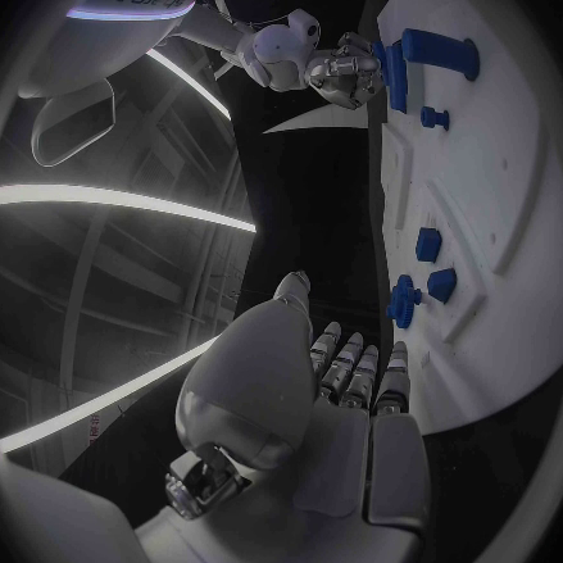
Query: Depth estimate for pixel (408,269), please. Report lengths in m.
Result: Approximately 0.181 m
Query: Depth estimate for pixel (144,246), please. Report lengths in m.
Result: Approximately 1.842 m
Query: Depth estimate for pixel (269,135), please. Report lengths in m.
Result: Approximately 1.098 m
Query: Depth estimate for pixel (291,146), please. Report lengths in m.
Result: Approximately 1.099 m
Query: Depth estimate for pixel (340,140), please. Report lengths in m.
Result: Approximately 0.926 m
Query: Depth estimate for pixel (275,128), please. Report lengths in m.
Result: Approximately 1.049 m
